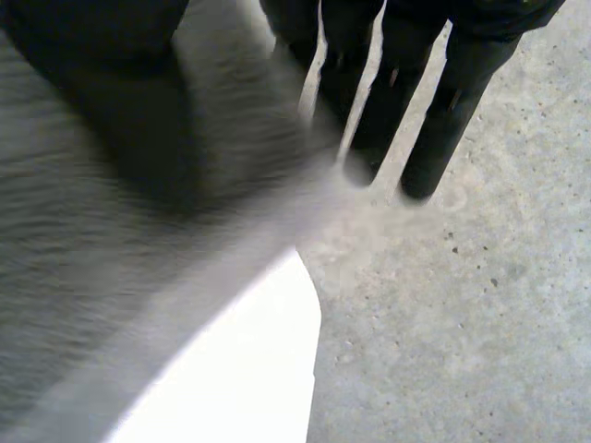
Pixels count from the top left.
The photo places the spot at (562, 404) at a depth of 54.5 cm.
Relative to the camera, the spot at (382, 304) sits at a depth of 55.0 cm.
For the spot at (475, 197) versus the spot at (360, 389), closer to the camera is the spot at (475, 197).
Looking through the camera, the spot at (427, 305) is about 54.0 cm away.
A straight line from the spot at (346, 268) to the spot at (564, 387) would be 37.1 cm long.
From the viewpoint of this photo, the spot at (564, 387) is 53.8 cm away.
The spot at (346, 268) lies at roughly 54.5 cm from the camera.
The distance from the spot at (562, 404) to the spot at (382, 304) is 31.2 cm.
